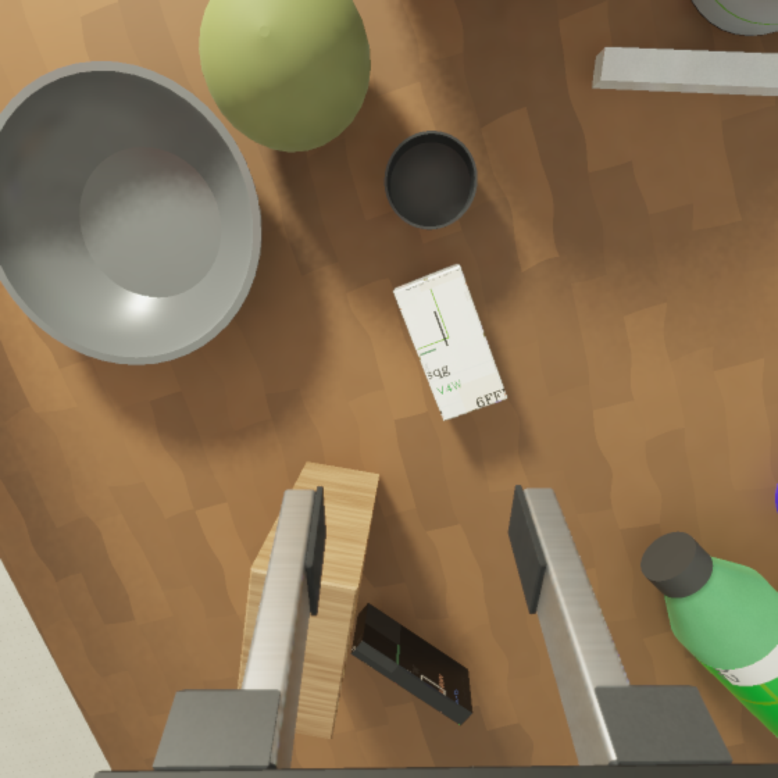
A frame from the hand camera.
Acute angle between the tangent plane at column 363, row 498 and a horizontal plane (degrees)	90
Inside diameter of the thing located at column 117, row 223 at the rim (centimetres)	12.0
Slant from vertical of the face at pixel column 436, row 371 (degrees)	90
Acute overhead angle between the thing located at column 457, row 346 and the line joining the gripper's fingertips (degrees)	68
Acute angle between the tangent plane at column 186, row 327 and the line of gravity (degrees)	41
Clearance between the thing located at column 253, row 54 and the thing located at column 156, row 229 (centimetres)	0.3
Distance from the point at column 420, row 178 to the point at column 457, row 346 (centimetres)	7.9
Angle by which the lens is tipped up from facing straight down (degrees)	15
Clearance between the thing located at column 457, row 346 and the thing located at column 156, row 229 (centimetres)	6.2
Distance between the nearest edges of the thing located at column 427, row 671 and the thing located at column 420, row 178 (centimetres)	20.9
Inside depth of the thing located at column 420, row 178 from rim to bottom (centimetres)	2.0
